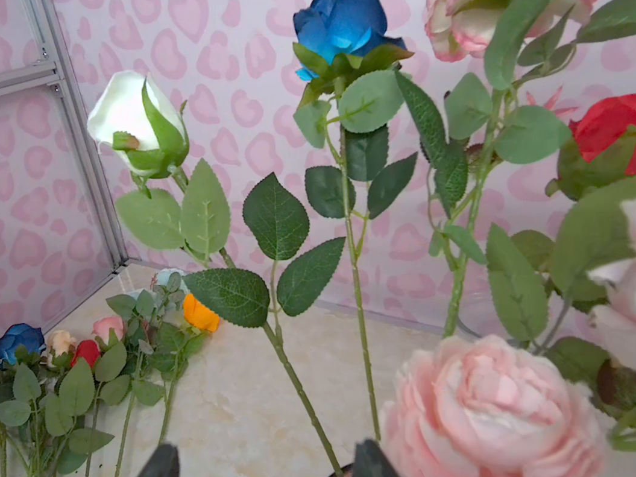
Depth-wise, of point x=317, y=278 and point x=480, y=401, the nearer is point x=480, y=401.
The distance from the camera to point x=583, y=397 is 146 millimeters.
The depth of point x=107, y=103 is 215 millimeters.
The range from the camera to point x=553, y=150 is 250 millimeters.
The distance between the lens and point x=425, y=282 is 672 millimeters.
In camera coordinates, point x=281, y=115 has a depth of 626 millimeters.
